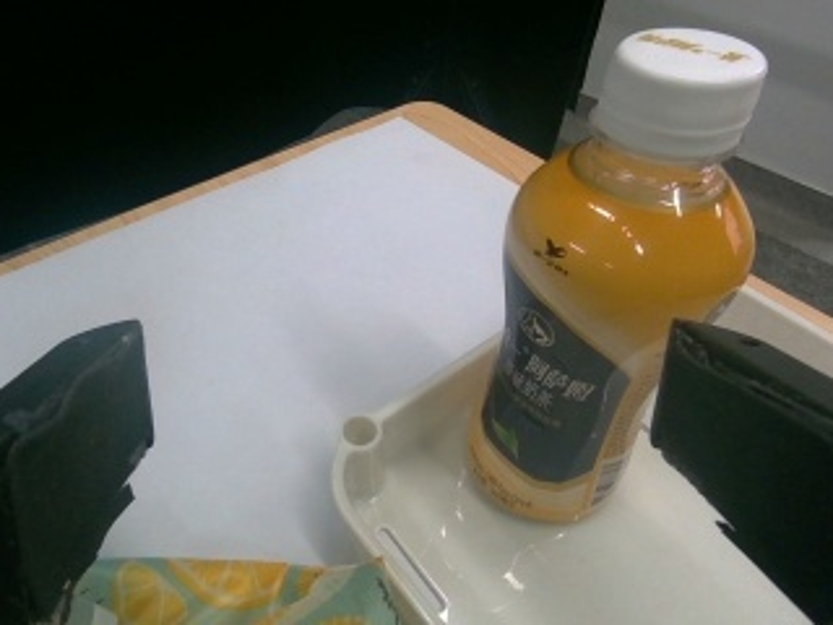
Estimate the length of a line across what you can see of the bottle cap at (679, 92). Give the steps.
Physical span: about 3.1 cm
Endpoints: (607, 68), (750, 116)
Apparent span = sqrt((750 - 607)^2 + (116 - 68)^2) = 151 px
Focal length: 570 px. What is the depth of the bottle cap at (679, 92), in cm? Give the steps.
Distance = focal length * physical span / apparent span = 570 * 3.1 / 151 = 11.7 cm
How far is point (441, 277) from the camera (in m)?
0.322
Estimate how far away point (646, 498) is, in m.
0.226
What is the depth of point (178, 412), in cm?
26.2
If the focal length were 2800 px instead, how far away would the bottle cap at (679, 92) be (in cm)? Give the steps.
Distance = focal length * physical span / apparent span = 2800 * 3.1 / 151 = 57.5 cm
